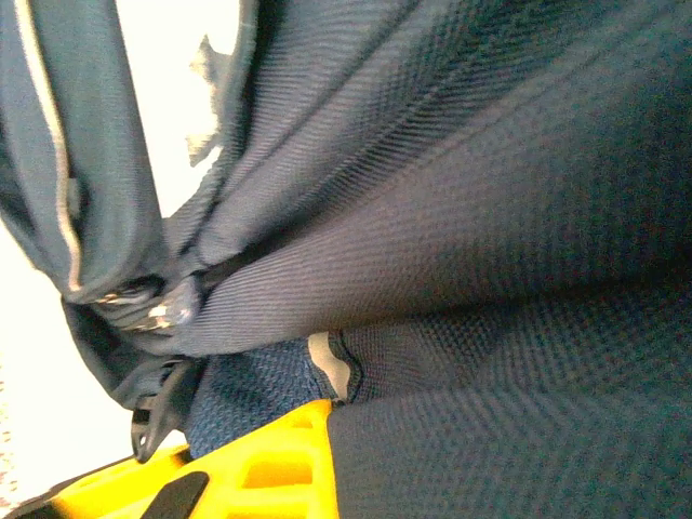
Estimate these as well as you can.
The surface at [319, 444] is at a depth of seven centimetres.
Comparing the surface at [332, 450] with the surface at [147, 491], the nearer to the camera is the surface at [332, 450].
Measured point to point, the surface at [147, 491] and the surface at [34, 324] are forty-two centimetres apart.
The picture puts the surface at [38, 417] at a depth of forty-nine centimetres.
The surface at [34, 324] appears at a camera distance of forty-nine centimetres.
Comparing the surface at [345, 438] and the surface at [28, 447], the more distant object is the surface at [28, 447].
